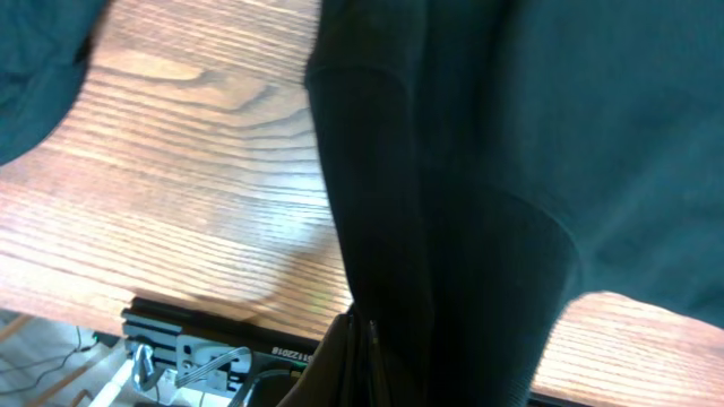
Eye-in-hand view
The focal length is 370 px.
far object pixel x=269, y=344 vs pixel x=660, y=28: pixel x=269, y=344
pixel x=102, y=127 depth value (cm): 24.1
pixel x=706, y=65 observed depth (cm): 18.4
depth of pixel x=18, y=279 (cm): 32.1
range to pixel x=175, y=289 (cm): 30.6
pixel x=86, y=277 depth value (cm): 31.0
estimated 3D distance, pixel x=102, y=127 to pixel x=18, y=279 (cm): 19.4
